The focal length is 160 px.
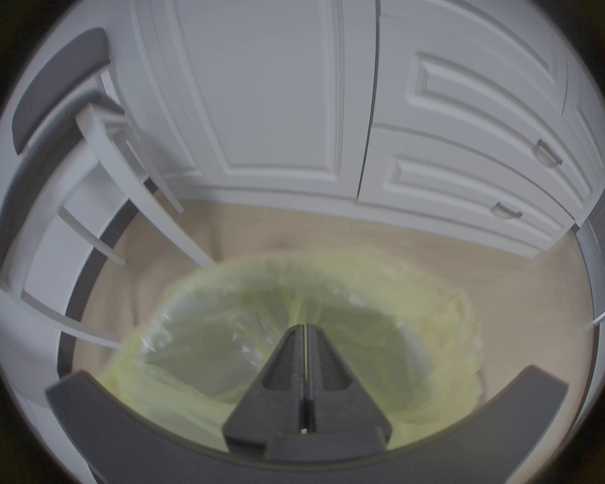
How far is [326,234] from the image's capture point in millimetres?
433

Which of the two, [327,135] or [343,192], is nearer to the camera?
[327,135]

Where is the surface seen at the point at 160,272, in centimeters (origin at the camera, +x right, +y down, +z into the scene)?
(-44.4, 9.4, 40.7)

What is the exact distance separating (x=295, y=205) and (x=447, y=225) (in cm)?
43.8

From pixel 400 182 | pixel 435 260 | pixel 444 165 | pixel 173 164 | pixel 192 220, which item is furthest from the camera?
pixel 192 220

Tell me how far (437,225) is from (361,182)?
25.6 cm

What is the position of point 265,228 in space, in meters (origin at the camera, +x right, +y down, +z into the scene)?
(-0.105, -0.041, 0.463)

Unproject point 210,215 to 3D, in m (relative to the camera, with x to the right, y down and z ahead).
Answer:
(-0.322, -0.093, 0.521)

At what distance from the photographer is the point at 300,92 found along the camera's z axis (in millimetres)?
211

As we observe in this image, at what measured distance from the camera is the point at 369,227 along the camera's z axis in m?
0.434

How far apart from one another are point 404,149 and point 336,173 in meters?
0.147

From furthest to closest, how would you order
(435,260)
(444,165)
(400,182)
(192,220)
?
(192,220), (435,260), (400,182), (444,165)

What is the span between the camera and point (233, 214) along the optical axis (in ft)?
1.671

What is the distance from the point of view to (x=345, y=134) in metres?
0.256

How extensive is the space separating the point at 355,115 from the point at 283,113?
0.130 m

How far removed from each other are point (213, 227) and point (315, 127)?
41.7 centimetres

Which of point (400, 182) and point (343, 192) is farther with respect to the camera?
point (343, 192)

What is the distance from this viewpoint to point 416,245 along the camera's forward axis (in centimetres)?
38.6

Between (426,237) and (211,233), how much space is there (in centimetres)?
64.4

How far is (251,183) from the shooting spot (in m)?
0.423

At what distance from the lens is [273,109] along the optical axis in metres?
0.246

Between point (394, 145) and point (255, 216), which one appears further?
point (255, 216)

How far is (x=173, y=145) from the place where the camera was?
1.143ft
